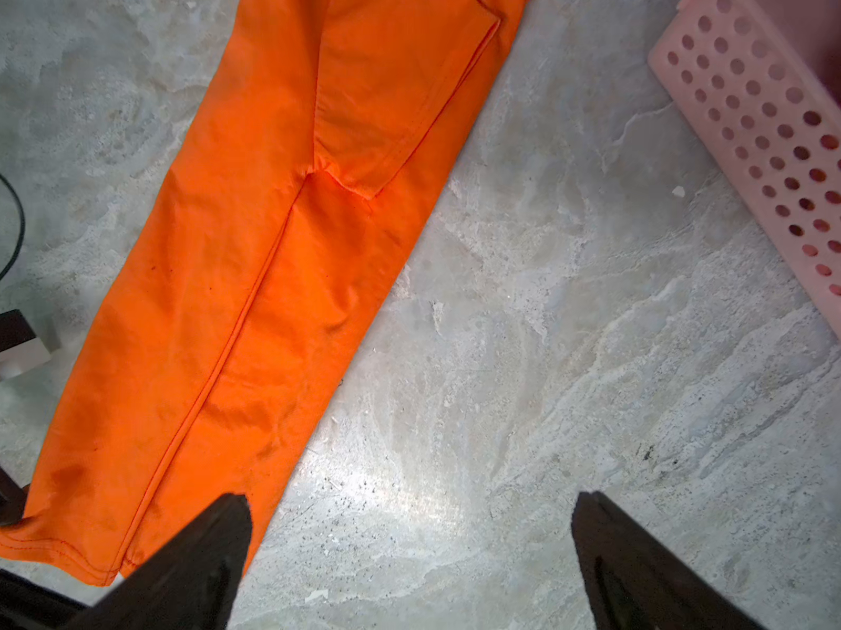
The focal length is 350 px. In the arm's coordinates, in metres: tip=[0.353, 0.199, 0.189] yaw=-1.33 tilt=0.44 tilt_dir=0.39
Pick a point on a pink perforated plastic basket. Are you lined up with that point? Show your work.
Pink perforated plastic basket: at (766, 152)
Where the gripper would land: (422, 374)
Gap right in the image ≈ 0.198 m
Gap up in the image ≈ 0.134 m
Image right, in the arm's axes = (cos(yaw), sin(yaw)) = (cos(-1.33), sin(-1.33)) = (0.238, -0.971)
Image up, in the arm's axes = (-sin(yaw), cos(yaw)) = (0.971, 0.238)
Move = gap right · image right + gap up · image up = 0.198 · (0.238, -0.971) + 0.134 · (0.971, 0.238) = (0.177, -0.160) m
Goal = tip + move = (0.353, 0.199) + (0.177, -0.160) = (0.530, 0.039) m
Length of the move = √(0.177² + (-0.160)²) = 0.239 m
Lined up (within 0.02 m)? 0.239 ≥ 0.02, so no
